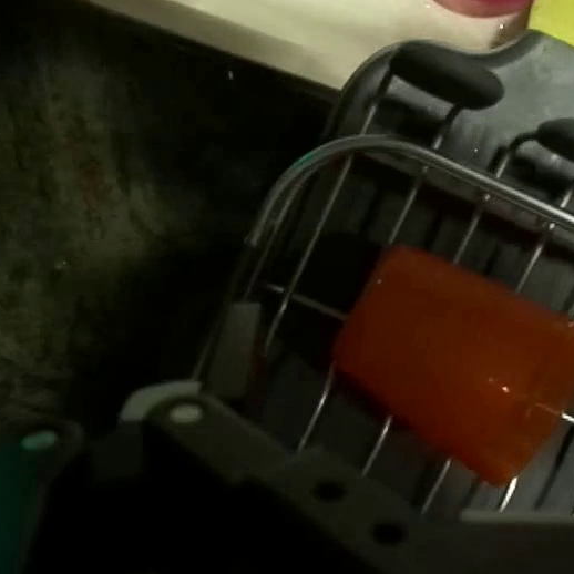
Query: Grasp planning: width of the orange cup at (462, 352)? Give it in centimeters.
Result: 8.9
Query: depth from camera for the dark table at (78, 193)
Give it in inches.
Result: 16.6
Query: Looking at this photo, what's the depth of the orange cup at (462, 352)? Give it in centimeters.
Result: 31.1
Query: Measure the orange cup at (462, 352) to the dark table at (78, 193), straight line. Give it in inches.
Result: 8.8
